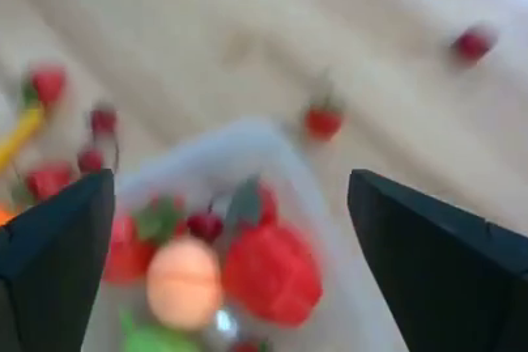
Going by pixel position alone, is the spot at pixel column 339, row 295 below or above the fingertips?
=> below
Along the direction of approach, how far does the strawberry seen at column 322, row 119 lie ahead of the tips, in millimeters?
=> 191 mm
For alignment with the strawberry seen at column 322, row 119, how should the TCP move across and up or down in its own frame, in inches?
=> right 3.0 in, then down 2.2 in
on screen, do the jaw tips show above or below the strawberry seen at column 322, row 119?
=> below
